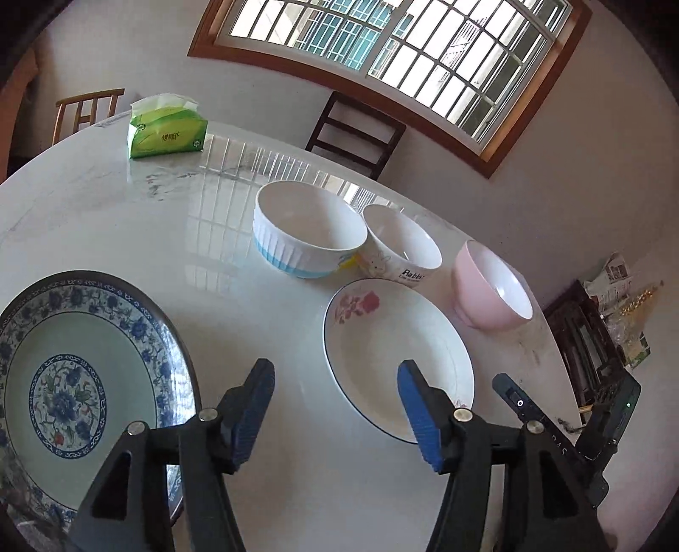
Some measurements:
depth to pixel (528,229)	1214 mm
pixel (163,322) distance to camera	142 mm
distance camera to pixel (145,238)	206 mm
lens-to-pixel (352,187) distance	490 mm
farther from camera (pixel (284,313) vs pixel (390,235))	pixel (390,235)
